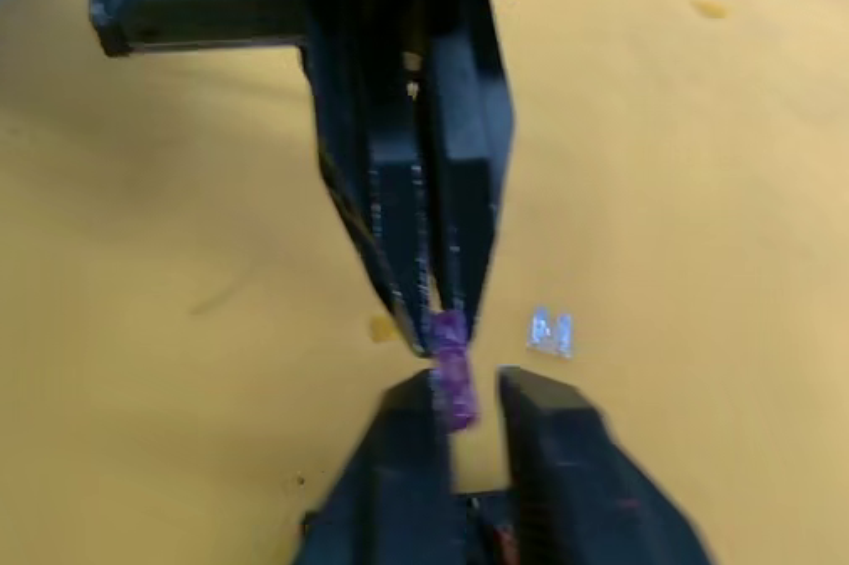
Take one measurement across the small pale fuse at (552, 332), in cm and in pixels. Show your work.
True size ~ 1.8 cm
Endpoints: (529, 326), (571, 337)
Apparent size = sqrt((571 - 529)**2 + (337 - 326)**2) = 43 px
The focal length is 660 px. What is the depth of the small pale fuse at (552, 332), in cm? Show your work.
Distance from the camera = focal length * true size / apparent size = 660 * 1.8 / 43 = 27.6 cm
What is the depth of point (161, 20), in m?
0.142
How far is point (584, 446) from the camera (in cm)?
7.5
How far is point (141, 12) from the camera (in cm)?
14.0
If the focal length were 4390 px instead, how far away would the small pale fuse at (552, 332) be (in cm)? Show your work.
Distance from the camera = focal length * true size / apparent size = 4390 * 1.8 / 43 = 183.8 cm
